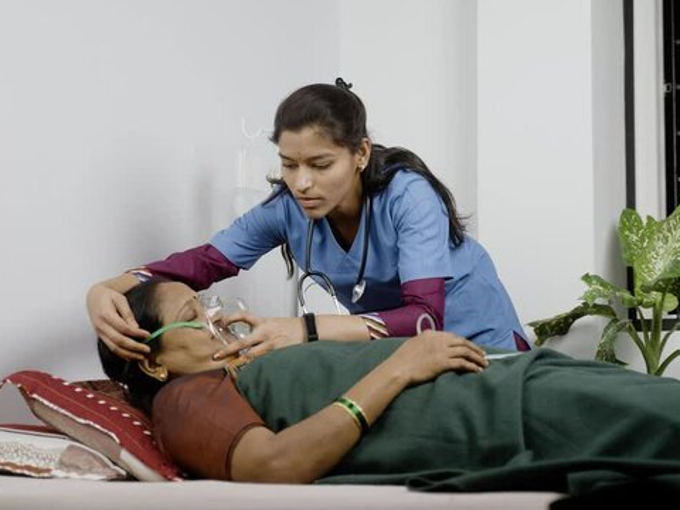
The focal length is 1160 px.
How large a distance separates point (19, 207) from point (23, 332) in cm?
27

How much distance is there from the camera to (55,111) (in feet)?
8.55

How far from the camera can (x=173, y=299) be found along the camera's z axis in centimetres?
216

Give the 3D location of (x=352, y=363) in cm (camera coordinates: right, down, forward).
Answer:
(2, 19, 199)

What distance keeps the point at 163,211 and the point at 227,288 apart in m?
0.32

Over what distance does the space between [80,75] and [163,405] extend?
1.07 metres

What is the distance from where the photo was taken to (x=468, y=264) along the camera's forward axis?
9.07ft

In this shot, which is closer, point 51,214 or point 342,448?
point 342,448

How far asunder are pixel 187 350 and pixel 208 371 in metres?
0.10

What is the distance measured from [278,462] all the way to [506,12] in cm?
227

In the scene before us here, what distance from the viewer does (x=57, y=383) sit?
2085mm

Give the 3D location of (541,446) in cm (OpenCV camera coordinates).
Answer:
(32, 30, 181)

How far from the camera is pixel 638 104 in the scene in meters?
3.82

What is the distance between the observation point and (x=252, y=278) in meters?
3.31

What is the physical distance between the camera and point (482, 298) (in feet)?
9.08

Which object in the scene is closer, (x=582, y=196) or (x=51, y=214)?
(x=51, y=214)

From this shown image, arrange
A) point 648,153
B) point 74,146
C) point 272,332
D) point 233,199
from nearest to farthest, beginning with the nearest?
point 272,332 < point 74,146 < point 233,199 < point 648,153

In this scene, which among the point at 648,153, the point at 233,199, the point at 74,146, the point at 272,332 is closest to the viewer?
the point at 272,332

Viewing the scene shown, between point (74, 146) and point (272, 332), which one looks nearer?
point (272, 332)

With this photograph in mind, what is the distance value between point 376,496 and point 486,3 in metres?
2.45

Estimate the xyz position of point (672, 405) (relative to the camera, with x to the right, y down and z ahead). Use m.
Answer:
(0.49, 0.22, 1.71)

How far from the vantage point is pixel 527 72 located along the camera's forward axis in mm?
3612

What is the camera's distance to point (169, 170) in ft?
9.83
